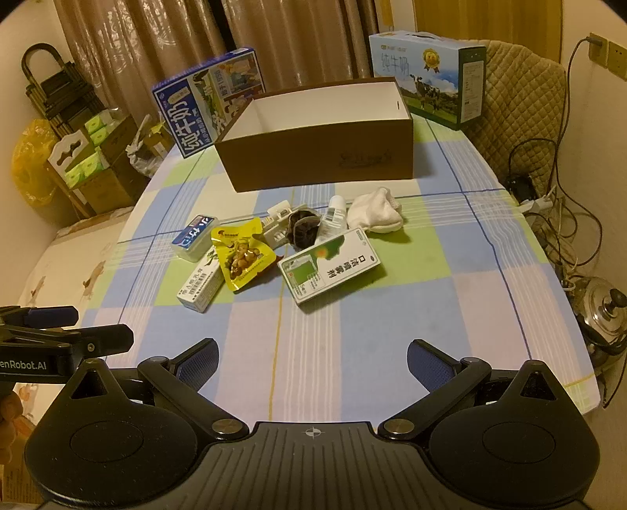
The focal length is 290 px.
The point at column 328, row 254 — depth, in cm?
35.7 cm
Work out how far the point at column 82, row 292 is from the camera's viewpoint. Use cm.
92.0 cm
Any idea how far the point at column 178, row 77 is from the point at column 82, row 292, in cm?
90.3 cm
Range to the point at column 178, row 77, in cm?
55.4 cm
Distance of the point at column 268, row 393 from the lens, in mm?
306 mm
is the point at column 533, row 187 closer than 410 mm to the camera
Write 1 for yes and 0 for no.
0
